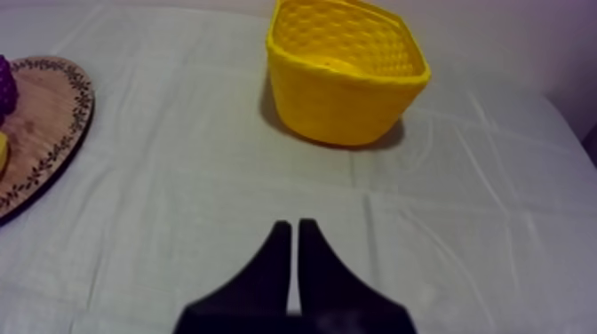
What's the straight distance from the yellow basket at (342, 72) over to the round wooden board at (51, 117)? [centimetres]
33.2 centimeters

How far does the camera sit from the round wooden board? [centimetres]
32.0 centimeters

